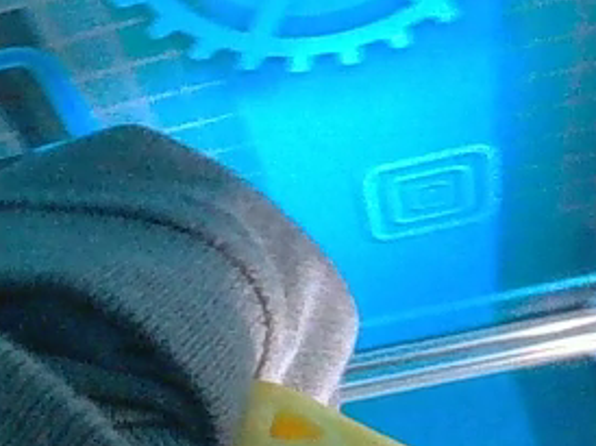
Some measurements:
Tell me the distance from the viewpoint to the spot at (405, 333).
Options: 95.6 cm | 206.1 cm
95.6 cm
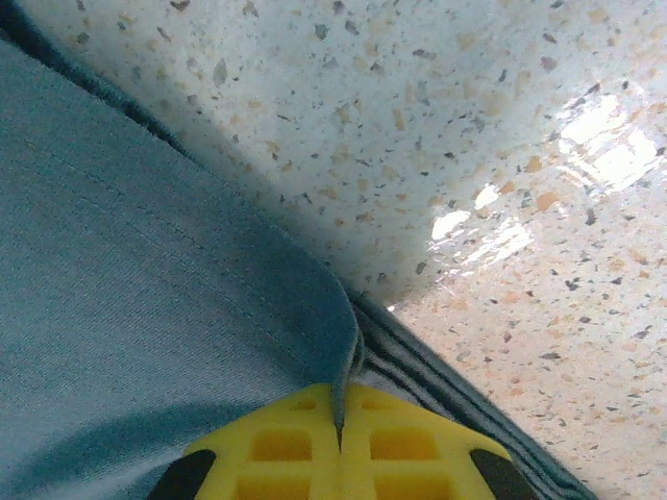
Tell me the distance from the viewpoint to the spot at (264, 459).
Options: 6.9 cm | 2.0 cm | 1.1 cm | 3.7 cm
6.9 cm
